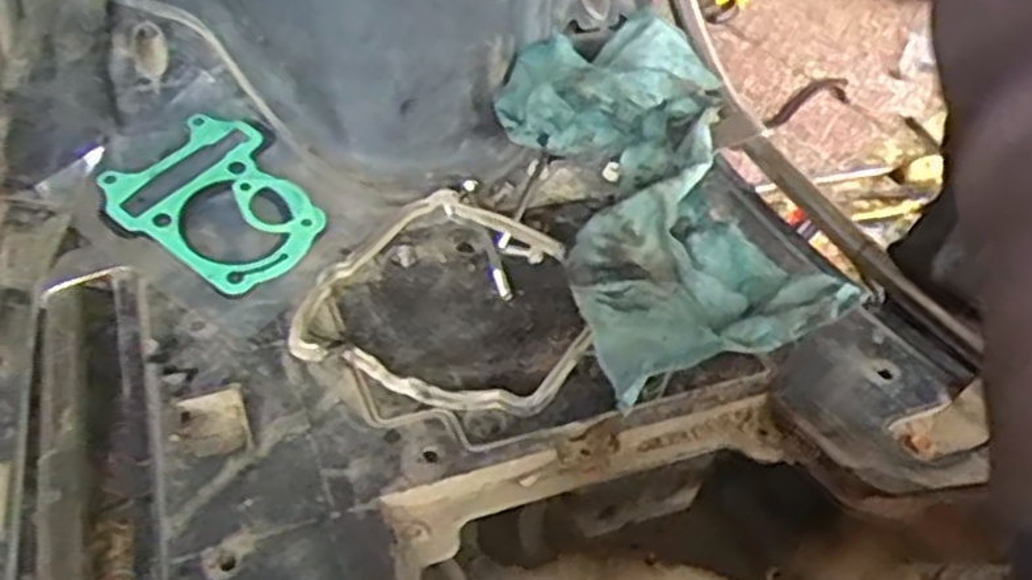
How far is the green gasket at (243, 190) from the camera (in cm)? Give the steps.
Endpoints: (186, 120), (296, 265)
Actual size ≈ 10.1 cm
Size in the image = √((296 - 186)² + (265 - 120)²) = 182 px
Focal length ≈ 920 px
Distance from the camera = focal length · actual size / size in the image = 920 · 10.1 / 182 = 51.1 cm
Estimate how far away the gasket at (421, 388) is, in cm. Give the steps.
Endpoints: (334, 264), (585, 354)
Actual size ≈ 13.7 cm
Size in the image = √((585 - 334)² + (354 - 264)²) = 267 px
Distance from the camera = focal length · actual size / size in the image = 920 · 13.7 / 267 = 47.2 cm
